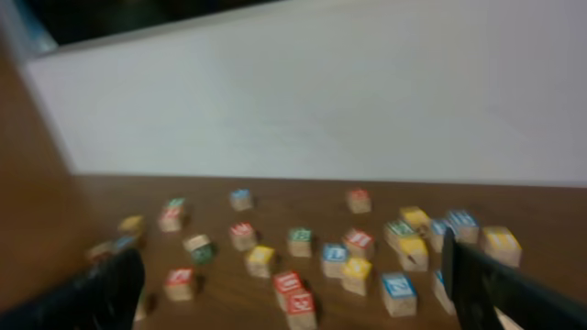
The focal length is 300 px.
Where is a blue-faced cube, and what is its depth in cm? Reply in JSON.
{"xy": [335, 253], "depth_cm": 40.1}
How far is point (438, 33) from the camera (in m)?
0.491
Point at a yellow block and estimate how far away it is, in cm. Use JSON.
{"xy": [358, 267], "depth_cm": 37.0}
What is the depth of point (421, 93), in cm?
53.9
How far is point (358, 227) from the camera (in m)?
0.488
